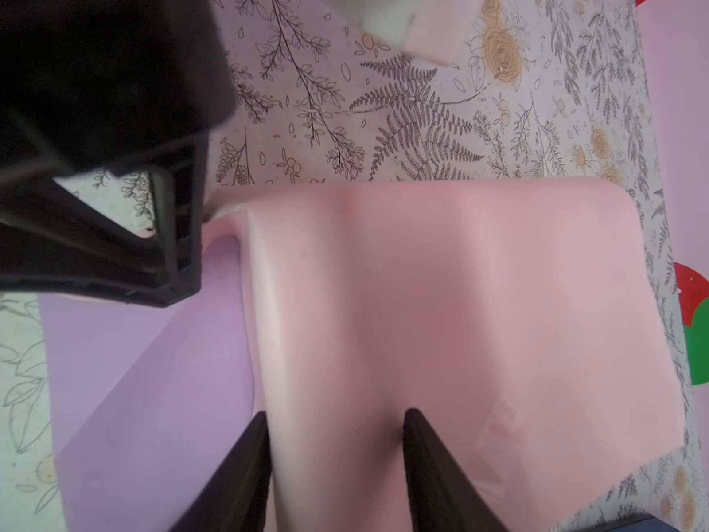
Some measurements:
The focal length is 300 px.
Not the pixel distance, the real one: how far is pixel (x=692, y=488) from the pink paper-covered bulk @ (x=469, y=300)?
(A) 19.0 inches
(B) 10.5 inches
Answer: A
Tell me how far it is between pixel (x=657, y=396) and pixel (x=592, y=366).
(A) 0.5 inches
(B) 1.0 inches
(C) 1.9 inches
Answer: C
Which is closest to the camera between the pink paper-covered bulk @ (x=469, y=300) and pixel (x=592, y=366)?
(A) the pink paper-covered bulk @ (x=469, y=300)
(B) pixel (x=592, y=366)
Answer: A
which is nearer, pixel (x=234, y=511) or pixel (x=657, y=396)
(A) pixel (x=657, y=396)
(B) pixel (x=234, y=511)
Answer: B
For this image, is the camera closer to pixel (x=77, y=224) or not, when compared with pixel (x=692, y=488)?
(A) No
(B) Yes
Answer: B
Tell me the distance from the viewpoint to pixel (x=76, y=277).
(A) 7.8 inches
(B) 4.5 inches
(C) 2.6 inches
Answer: C
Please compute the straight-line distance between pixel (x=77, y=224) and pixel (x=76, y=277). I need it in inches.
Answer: 0.7 inches
